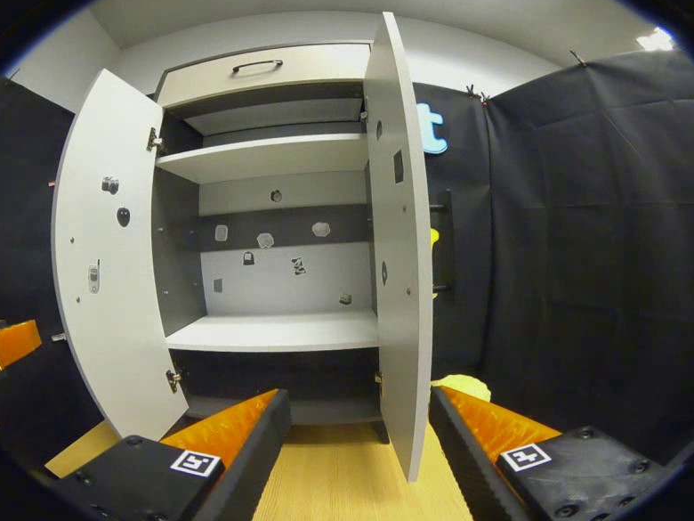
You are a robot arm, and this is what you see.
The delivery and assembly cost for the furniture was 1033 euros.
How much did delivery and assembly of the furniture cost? 1033 euros
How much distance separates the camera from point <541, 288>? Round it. I'd say 85 centimeters.
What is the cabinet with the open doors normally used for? Storing things
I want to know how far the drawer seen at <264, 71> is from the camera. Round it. Roughly 49 centimeters from the viewpoint.
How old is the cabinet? I can't tell the cabinet's age from the photo.
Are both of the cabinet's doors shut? No, they are open
